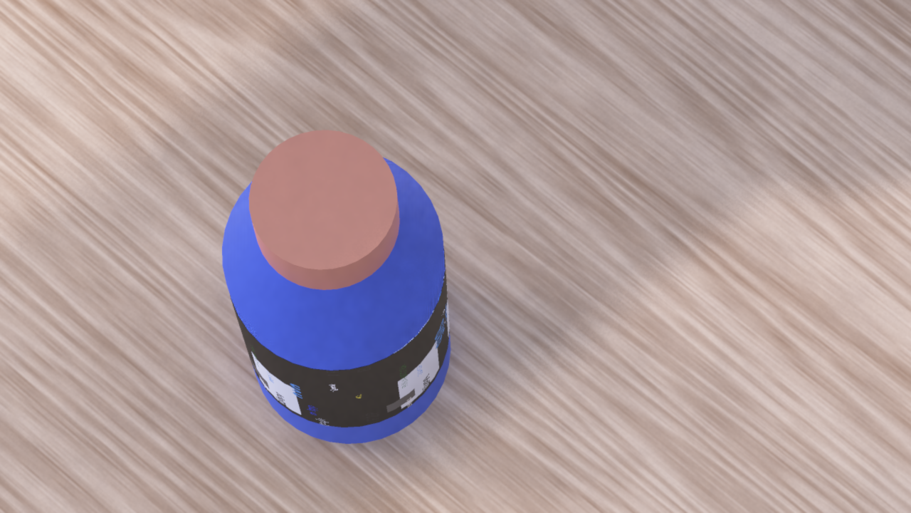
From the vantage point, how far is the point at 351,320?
55.3 cm

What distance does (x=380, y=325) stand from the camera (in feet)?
1.827

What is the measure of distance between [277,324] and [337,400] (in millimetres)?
40

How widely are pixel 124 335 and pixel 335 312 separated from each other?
10.2 cm

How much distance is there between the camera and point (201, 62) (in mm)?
660

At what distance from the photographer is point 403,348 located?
1.876 feet

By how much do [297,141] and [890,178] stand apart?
17.3 centimetres

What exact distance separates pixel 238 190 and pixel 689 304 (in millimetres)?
113

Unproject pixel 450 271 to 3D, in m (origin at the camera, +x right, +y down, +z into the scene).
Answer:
(-0.001, 0.004, 0.641)

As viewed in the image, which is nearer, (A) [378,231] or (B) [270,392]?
(A) [378,231]

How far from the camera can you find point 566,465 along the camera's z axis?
625 millimetres

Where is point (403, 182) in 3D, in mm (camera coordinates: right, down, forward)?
(-11, -16, 564)

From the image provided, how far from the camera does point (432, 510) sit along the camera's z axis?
62.2 cm

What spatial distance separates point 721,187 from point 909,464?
81 millimetres

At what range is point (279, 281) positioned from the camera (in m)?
0.549

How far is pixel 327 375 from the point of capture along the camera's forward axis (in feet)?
1.881

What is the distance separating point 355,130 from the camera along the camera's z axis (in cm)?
65.3

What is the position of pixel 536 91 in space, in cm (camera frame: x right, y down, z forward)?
(2.0, -4.1, 65.5)

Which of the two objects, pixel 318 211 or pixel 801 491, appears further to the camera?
pixel 801 491

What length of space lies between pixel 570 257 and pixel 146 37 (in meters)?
0.120
